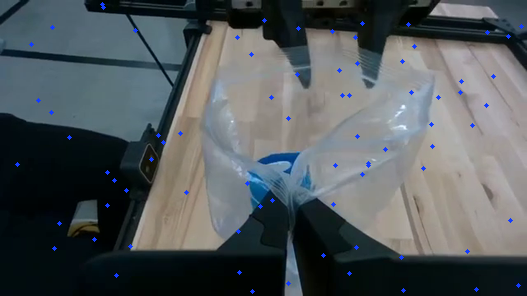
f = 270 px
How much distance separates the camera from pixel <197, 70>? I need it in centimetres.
About 52.1cm.
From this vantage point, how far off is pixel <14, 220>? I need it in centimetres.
That's 55.8cm.
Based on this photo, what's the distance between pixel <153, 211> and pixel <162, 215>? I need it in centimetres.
The distance is about 1.5cm.
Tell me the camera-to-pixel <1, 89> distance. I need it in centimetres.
Roughly 152.7cm from the viewpoint.
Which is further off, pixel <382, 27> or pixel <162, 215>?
Looks like pixel <162, 215>.
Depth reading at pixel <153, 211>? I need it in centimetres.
The depth is 35.4cm.
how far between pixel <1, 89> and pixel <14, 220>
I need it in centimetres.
approx 147.1cm
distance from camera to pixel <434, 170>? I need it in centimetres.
It's about 41.7cm away.
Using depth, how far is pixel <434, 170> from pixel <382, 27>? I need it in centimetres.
approx 30.4cm
